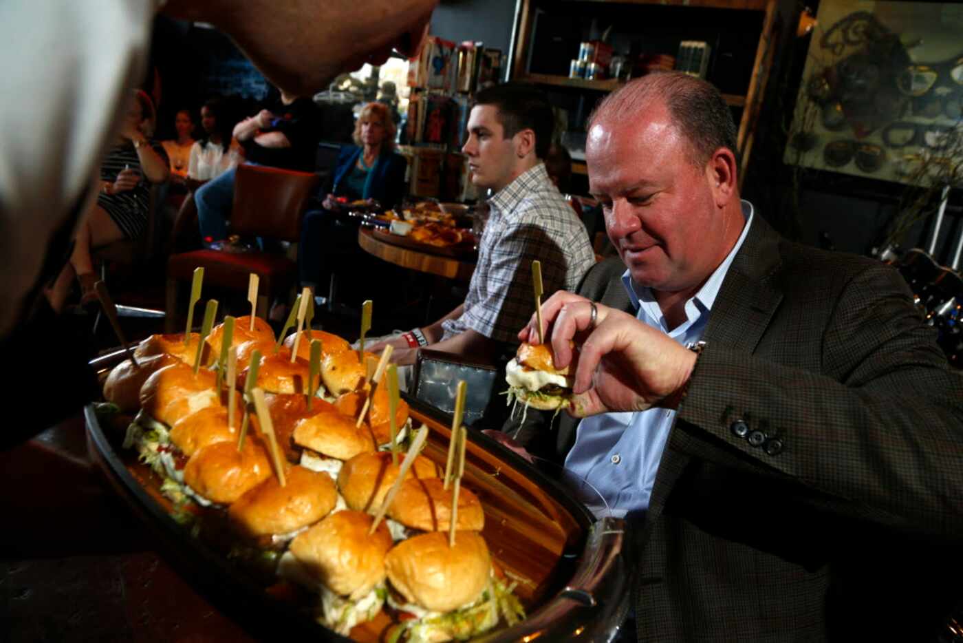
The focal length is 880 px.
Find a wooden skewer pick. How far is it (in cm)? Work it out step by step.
Location: (457, 487)
Endpoints: (450, 546), (463, 427)
Apparent size = √((463 - 450)² + (546 - 427)²) = 120 px
Actual size ≈ 7.9 cm
Distance from the camera = focal length · actual size / apparent size = 880 · 7.9 / 120 = 57.9 cm
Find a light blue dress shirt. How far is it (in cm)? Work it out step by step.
Location: (640, 432)
Endpoints: (597, 513), (744, 200)
Apparent size = √((744 - 597)² + (513 - 200)²) = 346 px
Actual size ≈ 32.3 cm
Distance from the camera = focal length · actual size / apparent size = 880 · 32.3 / 346 = 82.2 cm
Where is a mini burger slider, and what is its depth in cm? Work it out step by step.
Location: (435, 506)
Endpoints: (392, 501), (483, 514)
Apparent size = √((483 - 392)² + (514 - 501)²) = 92 px
Actual size ≈ 6.3 cm
Distance from the camera = focal length · actual size / apparent size = 880 · 6.3 / 92 = 60.3 cm
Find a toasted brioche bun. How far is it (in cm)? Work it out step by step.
Location: (284, 503)
Endpoints: (232, 520), (333, 486)
Apparent size = √((333 - 232)² + (520 - 486)²) = 107 px
Actual size ≈ 7.2 cm
Distance from the camera = focal length · actual size / apparent size = 880 · 7.2 / 107 = 59.2 cm
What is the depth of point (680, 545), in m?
0.705
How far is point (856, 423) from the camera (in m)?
0.599
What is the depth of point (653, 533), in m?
0.707
